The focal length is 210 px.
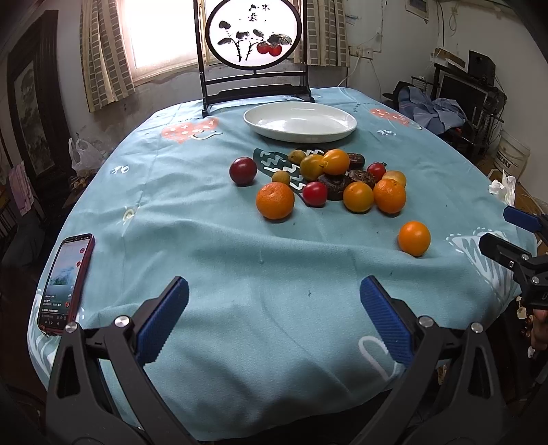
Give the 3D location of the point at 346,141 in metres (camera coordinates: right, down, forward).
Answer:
(0.150, -0.157, 0.402)

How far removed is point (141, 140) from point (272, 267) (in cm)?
48.2

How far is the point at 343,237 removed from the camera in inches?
8.79

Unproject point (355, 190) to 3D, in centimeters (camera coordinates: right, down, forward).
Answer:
(9.6, -3.1, 23.6)

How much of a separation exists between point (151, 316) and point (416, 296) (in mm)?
203

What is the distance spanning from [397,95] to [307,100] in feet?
2.937

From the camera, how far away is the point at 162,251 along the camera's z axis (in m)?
0.216

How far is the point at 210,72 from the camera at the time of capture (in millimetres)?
1011

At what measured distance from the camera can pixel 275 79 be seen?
1107 mm

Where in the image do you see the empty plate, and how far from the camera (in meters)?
[300,122], 0.473 meters

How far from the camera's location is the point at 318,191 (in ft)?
0.818

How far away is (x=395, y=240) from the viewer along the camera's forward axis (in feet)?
0.698

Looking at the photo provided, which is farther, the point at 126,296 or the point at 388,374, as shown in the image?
the point at 126,296

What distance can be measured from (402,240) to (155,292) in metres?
0.262

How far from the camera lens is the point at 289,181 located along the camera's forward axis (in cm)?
28.8

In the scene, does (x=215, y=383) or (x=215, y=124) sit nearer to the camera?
(x=215, y=383)

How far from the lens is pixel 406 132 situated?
43.3 cm

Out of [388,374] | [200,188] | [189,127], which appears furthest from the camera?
[189,127]
